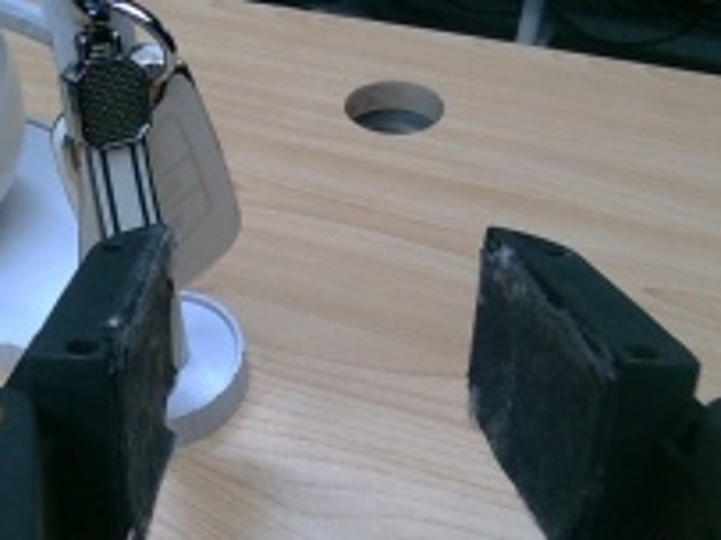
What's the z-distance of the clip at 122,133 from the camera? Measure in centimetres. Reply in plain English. Along the camera's viewing axis, the clip at 122,133 is 16.4 cm out.
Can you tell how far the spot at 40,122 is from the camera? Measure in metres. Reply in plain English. The depth of the spot at 40,122 is 0.355 m.
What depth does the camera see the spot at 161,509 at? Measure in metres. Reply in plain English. From where the picture was taken, the spot at 161,509 is about 0.230 m away.
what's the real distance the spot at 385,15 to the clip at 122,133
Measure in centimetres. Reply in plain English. distance from the spot at 385,15 to the clip at 122,133 is roughly 171.7 cm
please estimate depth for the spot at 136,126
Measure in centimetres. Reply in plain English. The spot at 136,126 sits 16.6 cm from the camera.
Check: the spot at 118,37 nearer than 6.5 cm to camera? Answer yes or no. no
